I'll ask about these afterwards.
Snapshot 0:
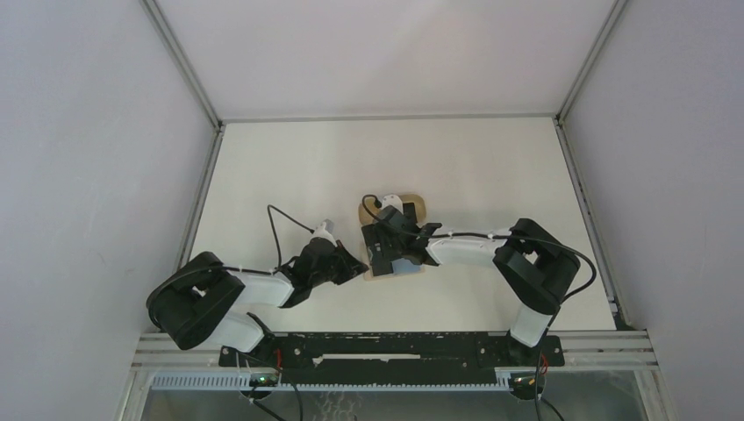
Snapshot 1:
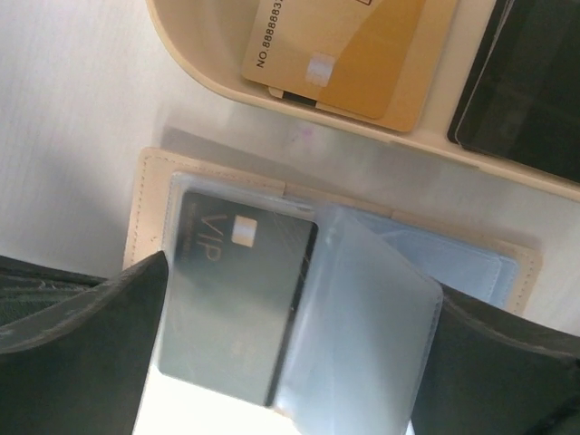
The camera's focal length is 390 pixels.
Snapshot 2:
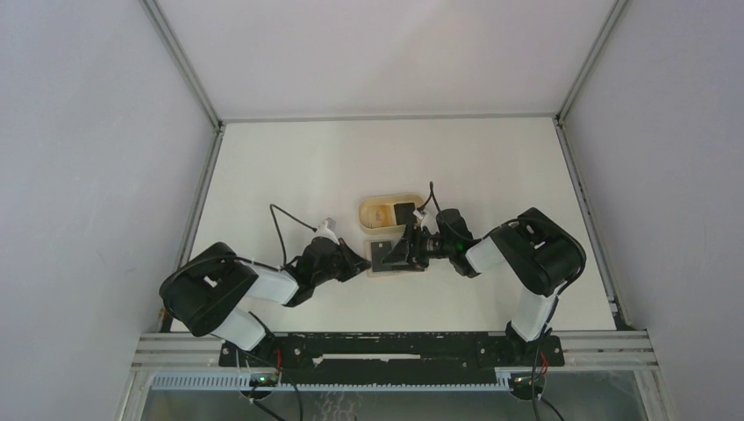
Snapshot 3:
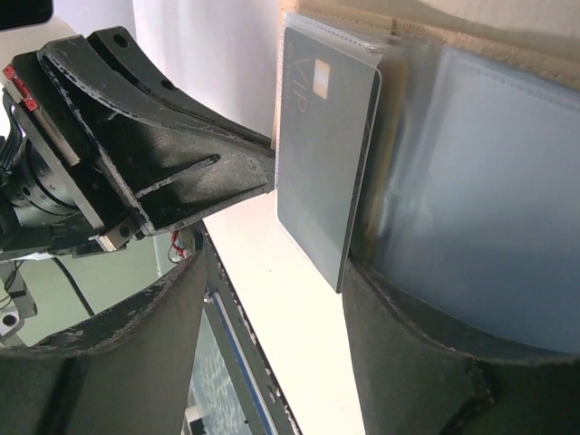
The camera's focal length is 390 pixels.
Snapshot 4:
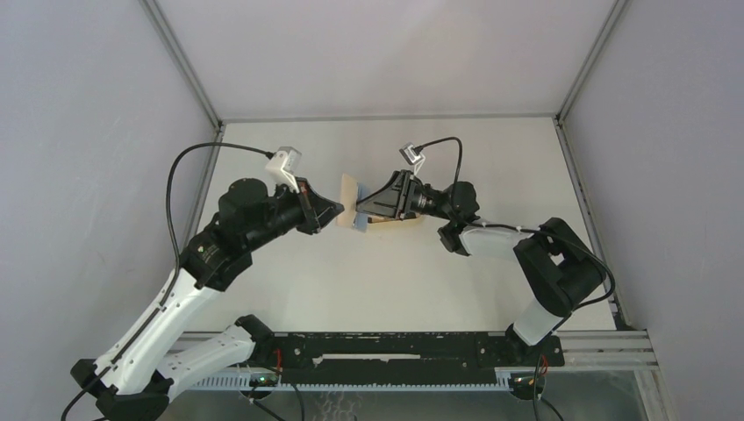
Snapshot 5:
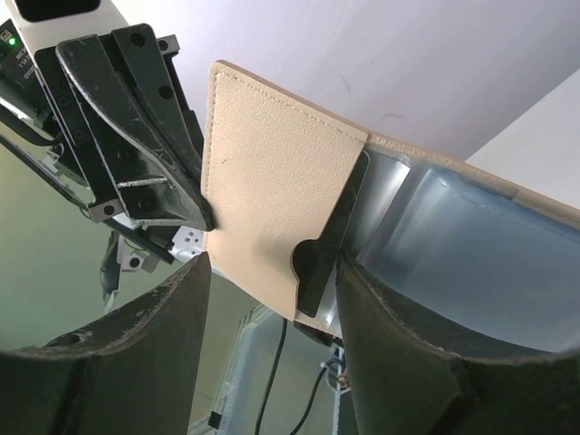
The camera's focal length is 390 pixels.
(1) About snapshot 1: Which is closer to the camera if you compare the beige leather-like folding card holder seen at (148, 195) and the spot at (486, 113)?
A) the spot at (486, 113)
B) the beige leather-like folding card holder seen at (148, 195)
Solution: A)
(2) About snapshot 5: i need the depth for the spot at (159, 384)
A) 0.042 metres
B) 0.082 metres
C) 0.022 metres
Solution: B)
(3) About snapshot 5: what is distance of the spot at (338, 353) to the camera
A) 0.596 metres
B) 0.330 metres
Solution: A)
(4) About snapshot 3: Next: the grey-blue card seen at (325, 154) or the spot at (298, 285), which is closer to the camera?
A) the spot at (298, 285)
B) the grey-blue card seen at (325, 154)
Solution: B)
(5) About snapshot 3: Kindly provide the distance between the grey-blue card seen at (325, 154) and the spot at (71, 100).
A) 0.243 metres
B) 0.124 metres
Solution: B)
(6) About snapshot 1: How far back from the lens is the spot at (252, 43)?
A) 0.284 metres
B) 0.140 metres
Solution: B)
